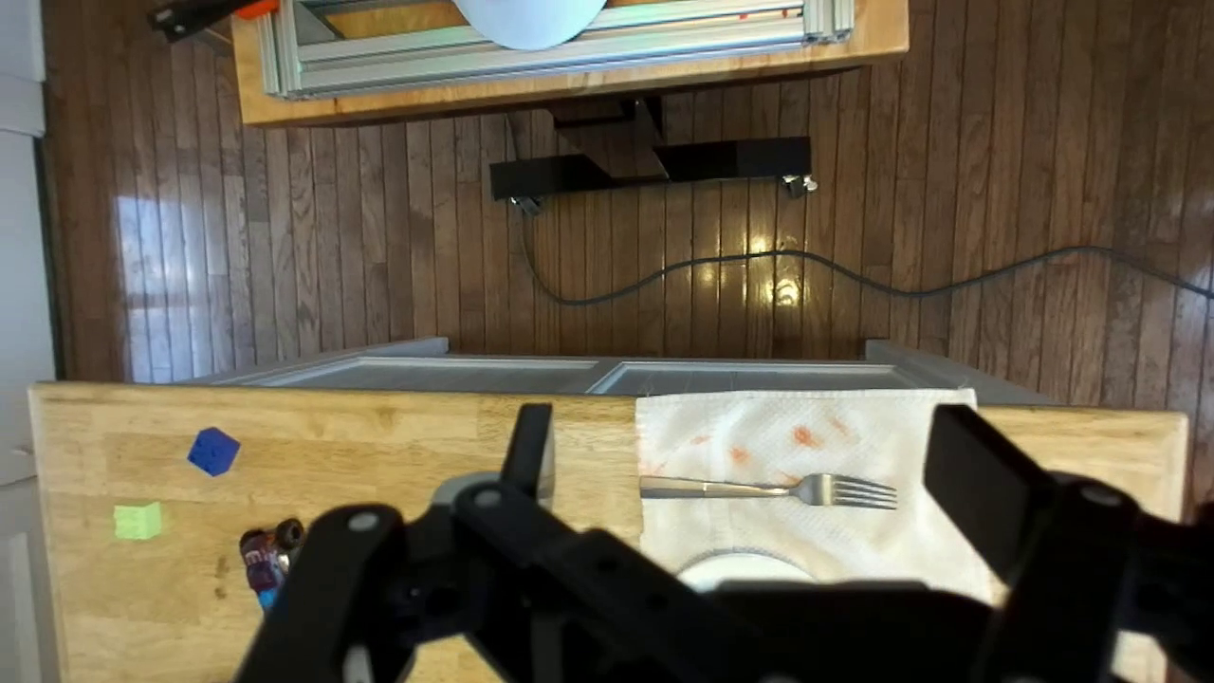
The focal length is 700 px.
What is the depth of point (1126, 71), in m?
1.321
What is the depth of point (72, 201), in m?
1.741
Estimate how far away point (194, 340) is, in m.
1.694
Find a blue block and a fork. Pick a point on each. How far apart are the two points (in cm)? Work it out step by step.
Blue block: at (212, 452), depth ≈ 65.6 cm
Fork: at (823, 489), depth ≈ 58.7 cm
Gap across the image ≈ 55.5 cm
Depth gap = 65.6 - 58.7 = 6.9 cm
Total distance = √(gap across the image² + depth gap²) = √(55.5² + 6.9²) = 55.9 cm
